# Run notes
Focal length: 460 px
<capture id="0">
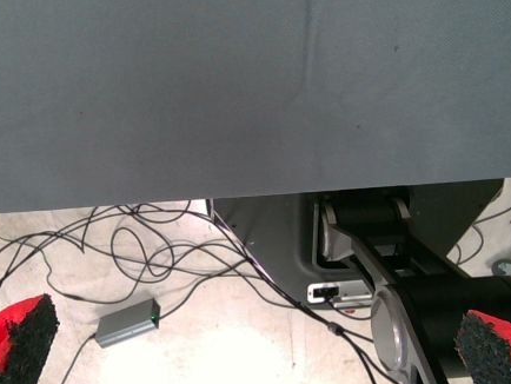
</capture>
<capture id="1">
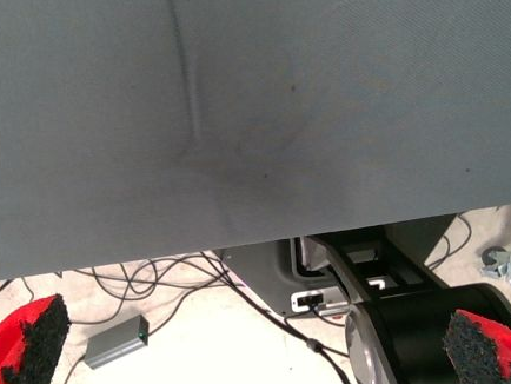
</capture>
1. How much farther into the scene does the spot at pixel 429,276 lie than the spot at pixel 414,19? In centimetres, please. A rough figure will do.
46 centimeters
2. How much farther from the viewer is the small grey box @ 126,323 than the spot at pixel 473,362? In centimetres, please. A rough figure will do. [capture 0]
130 centimeters
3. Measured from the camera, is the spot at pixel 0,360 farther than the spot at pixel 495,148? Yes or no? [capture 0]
no
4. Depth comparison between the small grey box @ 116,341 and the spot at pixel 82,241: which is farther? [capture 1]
the small grey box @ 116,341
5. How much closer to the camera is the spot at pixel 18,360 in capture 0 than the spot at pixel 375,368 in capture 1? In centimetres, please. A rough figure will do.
44 centimeters
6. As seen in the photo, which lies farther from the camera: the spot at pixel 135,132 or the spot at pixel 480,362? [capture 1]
the spot at pixel 135,132
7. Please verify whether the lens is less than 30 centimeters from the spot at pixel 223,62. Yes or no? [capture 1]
yes
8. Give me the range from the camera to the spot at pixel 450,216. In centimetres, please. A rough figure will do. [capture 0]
101 centimeters
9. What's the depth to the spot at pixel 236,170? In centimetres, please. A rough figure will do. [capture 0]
27 centimeters
